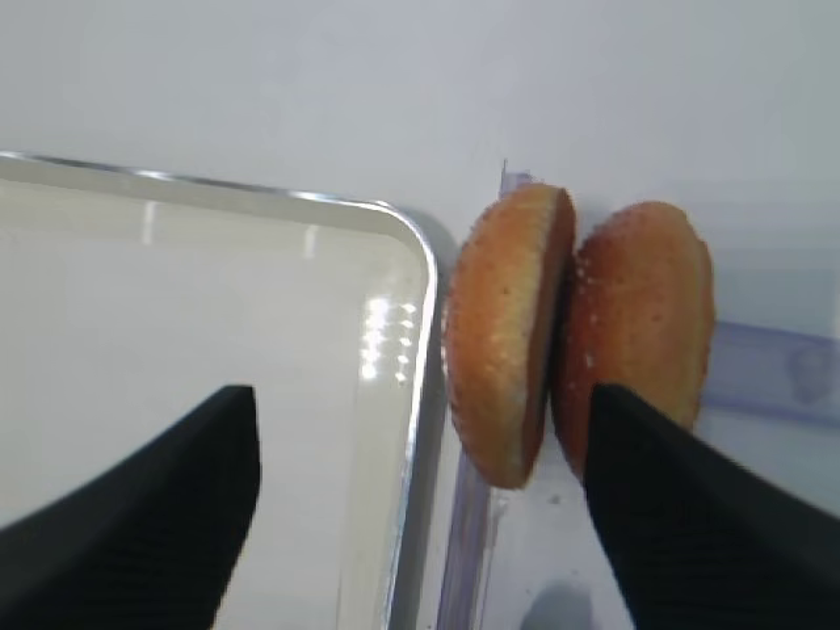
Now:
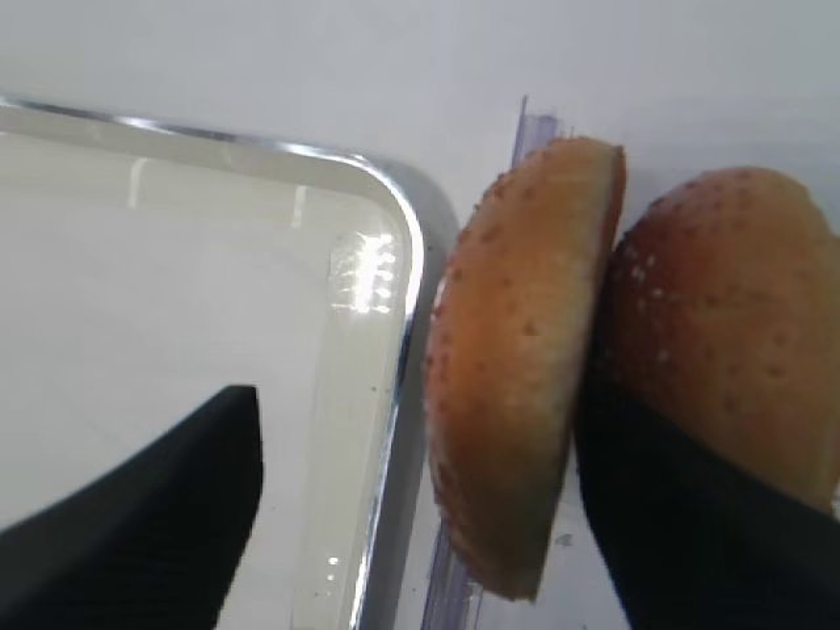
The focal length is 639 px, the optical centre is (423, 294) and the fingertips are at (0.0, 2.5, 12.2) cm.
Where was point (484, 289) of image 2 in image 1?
[478, 272]
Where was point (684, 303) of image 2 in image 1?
[605, 284]
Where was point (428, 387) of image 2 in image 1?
[446, 338]
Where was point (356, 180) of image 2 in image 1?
[383, 222]
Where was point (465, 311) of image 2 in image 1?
[466, 287]
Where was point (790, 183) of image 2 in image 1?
[672, 208]
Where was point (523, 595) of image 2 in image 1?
[517, 485]
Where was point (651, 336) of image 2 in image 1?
[587, 307]
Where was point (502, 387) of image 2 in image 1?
[490, 326]
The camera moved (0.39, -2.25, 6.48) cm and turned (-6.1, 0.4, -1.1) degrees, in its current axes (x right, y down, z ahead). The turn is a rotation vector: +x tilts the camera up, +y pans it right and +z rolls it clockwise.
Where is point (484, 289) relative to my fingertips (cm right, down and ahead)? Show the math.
Match in image 1: (478, 272)
Lens distortion: small
Corrected for the turn = (478, 272) rotated by (6.1, -0.4, 1.1) degrees = (475, 204)
Disparity in y = 204 - 289 = -85 px
Pixels from centre = 204 - 294 = -90 px
Depth = (focal length * move down - pixels from centre * move ahead) / disparity = (639 * (-2.25) - (-90) * 6.48) / (-85) = (-1437.75 - (-583.2)) / (-85) = -854.55 / (-85) = 10.1 cm
Right of the camera = (x - centre x) * depth / focal length = (484 - 423) * 10.1 / 639 = 1.0 cm
Down from the camera = (y - centre y) * depth / focal length = (289 - 294) * 10.1 / 639 = -0.1 cm
From the fingertips = (right, down, depth) - fingertips = (1.0, -0.1, 10.1) - (0.0, 2.5, 12.2) = (1.0, -2.6, -2.1) cm
Between the fingers? no
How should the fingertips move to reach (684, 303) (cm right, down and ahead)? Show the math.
Match in image 1: (605, 284)
Lens distortion: small
Corrected for the turn = (605, 284) rotated by (6.1, -0.4, 1.1) degrees = (602, 219)
Disparity in y = 219 - 303 = -84 px
Pixels from centre = 219 - 294 = -75 px
Depth = (focal length * move down - pixels from centre * move ahead) / disparity = (639 * (-2.25) - (-75) * 6.48) / (-84) = (-1437.75 - (-486)) / (-84) = -951.75 / (-84) = 11.3 cm
Right of the camera = (x - centre x) * depth / focal length = (684 - 423) * 11.3 / 639 = 4.6 cm
Down from the camera = (y - centre y) * depth / focal length = (303 - 294) * 11.3 / 639 = 0.2 cm
From the fingertips = (right, down, depth) - fingertips = (4.6, 0.2, 11.3) - (0.0, 2.5, 12.2) = (4.6, -2.3, -0.9) cm
Between the fingers? no
